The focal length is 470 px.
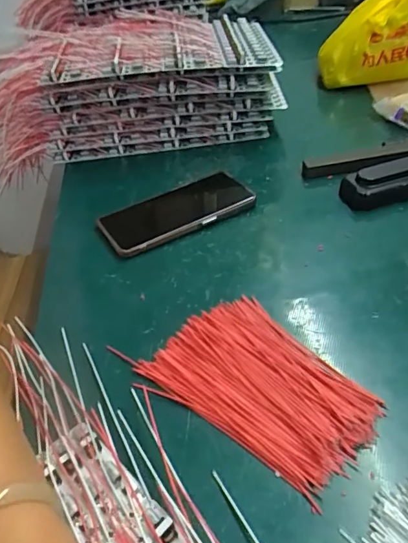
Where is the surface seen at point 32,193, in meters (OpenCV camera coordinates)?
(-0.506, -0.230, 1.389)

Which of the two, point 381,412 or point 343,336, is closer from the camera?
point 381,412

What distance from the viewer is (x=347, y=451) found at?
0.938 ft

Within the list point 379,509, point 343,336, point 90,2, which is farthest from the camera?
point 90,2

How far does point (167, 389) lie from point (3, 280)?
57.1 cm

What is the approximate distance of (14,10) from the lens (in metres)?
1.025

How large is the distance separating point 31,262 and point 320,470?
2.172ft

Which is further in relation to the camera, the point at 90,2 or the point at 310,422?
the point at 90,2

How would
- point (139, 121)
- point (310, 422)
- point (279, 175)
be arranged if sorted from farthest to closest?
point (139, 121)
point (279, 175)
point (310, 422)

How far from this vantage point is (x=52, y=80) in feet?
1.873

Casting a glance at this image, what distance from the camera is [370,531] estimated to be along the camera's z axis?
25.1cm

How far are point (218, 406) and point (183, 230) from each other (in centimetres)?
21.8

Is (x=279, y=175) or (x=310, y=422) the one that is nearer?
(x=310, y=422)

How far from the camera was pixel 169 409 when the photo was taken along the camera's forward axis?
1.066 feet

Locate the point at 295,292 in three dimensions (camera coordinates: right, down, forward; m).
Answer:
(0.079, 0.019, 0.403)

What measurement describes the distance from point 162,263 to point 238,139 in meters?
0.263

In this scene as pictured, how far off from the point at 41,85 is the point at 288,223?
357 mm

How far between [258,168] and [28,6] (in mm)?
750

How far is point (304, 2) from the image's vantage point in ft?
3.327

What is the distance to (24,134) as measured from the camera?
659 mm

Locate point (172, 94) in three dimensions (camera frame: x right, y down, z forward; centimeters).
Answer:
(-3.9, -22.2, 59.4)

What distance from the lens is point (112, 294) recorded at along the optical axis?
426mm

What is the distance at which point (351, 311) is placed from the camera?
0.381 m
